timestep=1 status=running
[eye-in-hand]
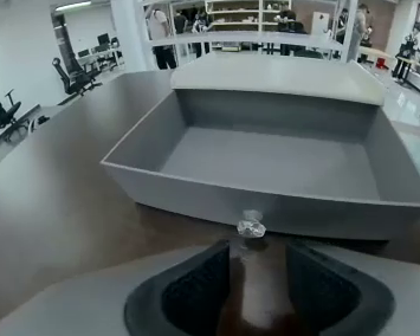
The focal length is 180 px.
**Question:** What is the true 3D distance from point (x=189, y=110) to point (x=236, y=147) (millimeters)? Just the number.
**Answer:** 83

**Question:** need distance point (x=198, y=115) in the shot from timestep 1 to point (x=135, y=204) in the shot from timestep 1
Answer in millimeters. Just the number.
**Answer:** 134

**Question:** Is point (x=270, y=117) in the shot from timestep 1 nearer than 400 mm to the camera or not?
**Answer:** yes

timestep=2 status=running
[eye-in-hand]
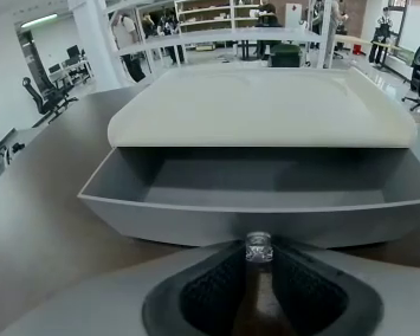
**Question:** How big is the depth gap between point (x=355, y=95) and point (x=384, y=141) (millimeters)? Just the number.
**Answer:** 44

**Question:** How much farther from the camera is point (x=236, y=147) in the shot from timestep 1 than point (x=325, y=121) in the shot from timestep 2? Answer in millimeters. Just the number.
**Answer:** 96

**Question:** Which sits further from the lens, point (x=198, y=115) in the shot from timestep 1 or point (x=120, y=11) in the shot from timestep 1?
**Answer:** point (x=120, y=11) in the shot from timestep 1

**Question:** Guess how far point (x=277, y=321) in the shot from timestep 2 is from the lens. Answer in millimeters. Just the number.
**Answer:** 94

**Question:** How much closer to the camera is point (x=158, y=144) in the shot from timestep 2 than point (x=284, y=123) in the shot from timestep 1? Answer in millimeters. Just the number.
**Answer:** 60

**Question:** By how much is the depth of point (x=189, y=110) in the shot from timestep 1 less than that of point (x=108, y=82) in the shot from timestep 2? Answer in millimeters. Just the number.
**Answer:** 1493

